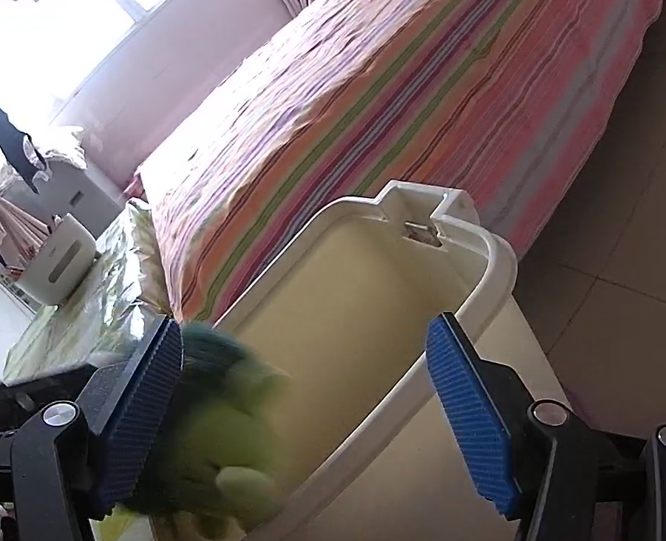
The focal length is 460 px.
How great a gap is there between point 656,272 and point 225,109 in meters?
0.945

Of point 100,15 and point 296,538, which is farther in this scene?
point 100,15

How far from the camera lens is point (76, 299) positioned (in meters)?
0.807

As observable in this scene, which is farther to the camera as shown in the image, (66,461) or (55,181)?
(55,181)

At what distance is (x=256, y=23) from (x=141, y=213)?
228.8cm

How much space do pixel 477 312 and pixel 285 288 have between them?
6.36 inches

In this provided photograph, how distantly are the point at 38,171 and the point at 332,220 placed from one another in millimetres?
2125

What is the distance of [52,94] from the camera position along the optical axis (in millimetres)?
2297

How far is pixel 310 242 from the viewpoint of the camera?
0.304 metres

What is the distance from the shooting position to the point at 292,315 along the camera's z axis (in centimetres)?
30.4

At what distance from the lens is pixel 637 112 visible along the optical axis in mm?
723

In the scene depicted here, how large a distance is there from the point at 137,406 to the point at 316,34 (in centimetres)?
99.1

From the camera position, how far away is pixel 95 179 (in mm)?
2170

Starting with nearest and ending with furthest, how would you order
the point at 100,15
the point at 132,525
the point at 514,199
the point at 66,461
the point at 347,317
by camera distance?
1. the point at 66,461
2. the point at 132,525
3. the point at 347,317
4. the point at 514,199
5. the point at 100,15

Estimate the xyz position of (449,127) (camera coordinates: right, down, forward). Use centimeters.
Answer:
(14.6, -17.3, 52.9)

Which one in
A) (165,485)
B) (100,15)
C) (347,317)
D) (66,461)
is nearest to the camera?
(66,461)

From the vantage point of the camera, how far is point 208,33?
260.0cm

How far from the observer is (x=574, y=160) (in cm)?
62.7

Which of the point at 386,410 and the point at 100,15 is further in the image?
the point at 100,15

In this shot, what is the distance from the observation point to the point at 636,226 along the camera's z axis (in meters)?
0.612

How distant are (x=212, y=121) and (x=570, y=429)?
1.091 meters

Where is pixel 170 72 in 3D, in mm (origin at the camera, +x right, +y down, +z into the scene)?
(-1039, -1256, 2579)

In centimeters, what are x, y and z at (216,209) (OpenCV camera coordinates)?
(-12.9, -6.7, 49.0)
